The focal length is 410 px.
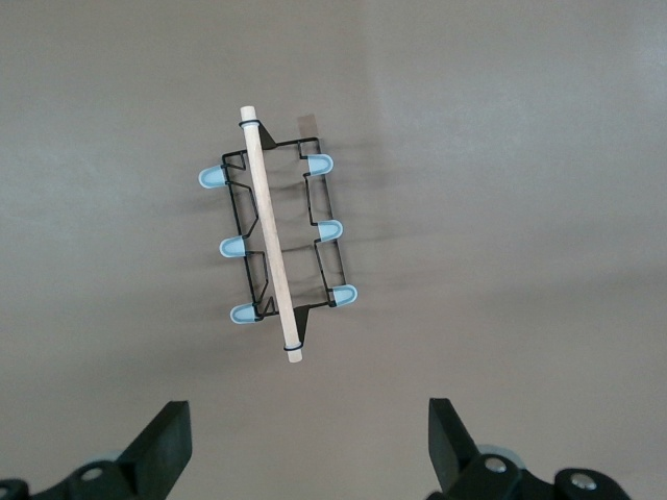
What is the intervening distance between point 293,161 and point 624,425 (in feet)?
2.093

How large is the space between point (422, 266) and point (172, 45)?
1.471 ft

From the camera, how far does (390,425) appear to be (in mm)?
604

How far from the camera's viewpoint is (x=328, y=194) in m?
0.556

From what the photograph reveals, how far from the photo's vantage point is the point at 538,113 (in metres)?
0.551

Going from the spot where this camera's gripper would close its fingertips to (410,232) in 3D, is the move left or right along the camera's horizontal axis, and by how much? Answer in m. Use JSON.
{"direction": "right", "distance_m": 0.113}

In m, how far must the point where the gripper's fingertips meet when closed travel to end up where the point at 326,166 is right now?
0.284

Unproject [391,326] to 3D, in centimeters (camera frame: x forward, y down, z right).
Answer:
(58.4, 10.4, 7.9)

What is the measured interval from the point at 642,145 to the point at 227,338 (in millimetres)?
645

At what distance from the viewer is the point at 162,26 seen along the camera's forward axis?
0.522 meters

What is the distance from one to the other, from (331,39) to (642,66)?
424 mm

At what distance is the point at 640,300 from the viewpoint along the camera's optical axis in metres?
0.589

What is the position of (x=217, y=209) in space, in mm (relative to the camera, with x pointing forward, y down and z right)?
(555, -61, -164)

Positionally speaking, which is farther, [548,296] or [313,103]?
[548,296]

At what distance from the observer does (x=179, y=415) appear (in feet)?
0.463

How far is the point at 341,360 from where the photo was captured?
1.931 feet

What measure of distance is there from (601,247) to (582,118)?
185 mm

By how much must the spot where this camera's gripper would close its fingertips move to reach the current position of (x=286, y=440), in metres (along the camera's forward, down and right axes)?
(0.437, 0.216, -0.065)

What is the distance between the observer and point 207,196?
1.812 feet

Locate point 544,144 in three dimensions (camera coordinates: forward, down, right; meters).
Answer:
(0.556, -0.153, 0.288)

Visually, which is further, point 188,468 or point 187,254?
point 188,468

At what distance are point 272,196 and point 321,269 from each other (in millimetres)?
122

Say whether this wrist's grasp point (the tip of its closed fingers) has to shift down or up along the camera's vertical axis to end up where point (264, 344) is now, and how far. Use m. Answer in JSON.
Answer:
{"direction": "down", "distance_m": 0.067}

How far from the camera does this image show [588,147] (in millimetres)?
559

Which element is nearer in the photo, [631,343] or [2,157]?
[2,157]
